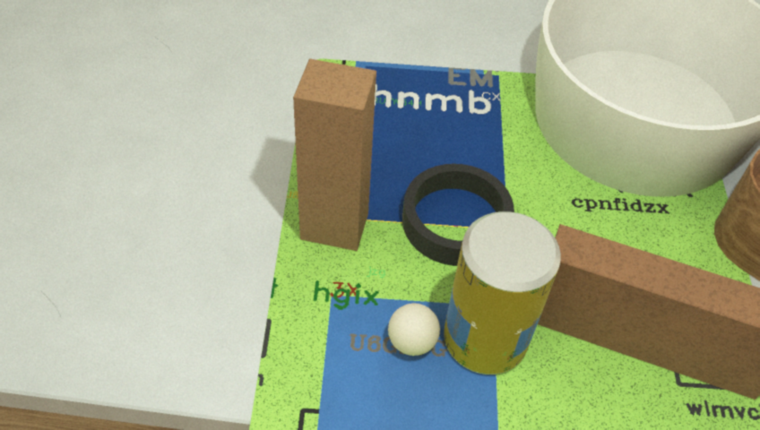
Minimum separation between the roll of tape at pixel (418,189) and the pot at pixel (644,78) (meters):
0.078 metres
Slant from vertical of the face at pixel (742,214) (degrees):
0 degrees
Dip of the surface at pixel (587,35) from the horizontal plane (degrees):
80 degrees
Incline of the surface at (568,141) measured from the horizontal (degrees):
80 degrees
